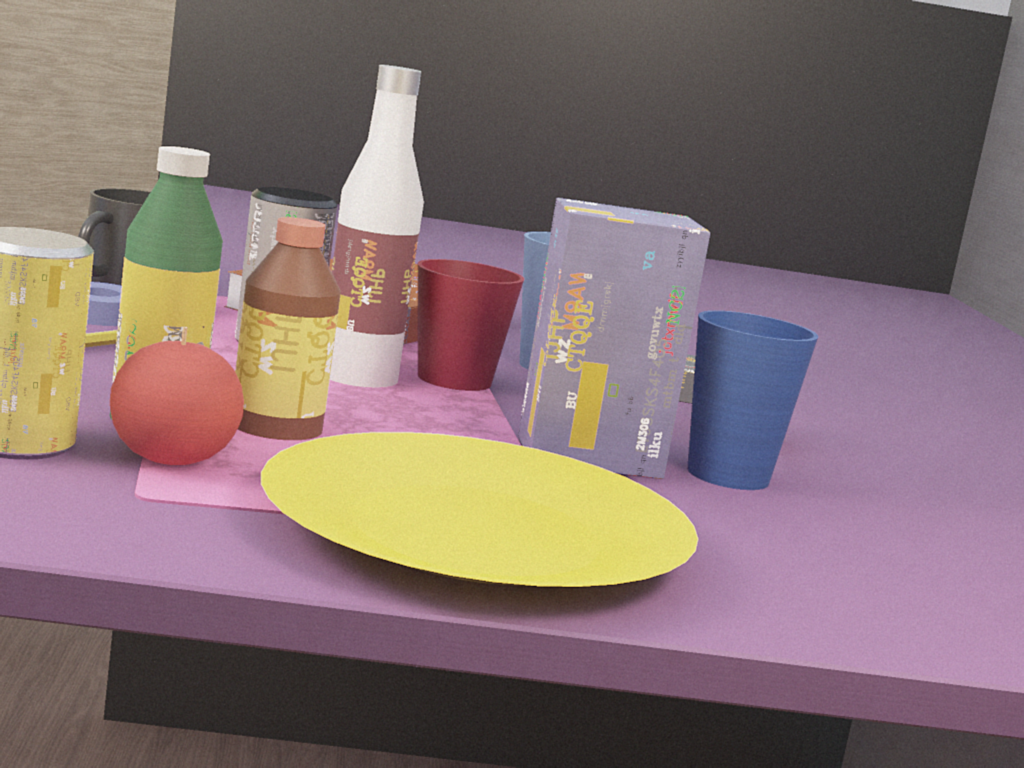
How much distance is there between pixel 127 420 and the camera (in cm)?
86.5

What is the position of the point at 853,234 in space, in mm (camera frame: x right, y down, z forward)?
(463, -203, 2083)

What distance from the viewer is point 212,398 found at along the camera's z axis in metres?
0.868

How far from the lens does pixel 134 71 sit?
4713 millimetres

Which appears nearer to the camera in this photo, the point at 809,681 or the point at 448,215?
the point at 809,681

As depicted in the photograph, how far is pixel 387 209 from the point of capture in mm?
1104

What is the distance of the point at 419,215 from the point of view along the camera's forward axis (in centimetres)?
112.6

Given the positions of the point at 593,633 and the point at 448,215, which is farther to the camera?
the point at 448,215

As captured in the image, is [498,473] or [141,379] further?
[498,473]

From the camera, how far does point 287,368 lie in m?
0.963

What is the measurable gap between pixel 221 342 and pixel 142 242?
0.279 meters

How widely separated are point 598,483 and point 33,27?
3.940 meters

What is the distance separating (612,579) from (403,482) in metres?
0.188

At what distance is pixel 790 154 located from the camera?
6.731ft

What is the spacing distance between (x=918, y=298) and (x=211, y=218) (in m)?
1.307

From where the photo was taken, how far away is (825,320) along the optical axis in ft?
5.735

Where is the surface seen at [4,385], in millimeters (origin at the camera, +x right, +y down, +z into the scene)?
(-281, 1, 852)
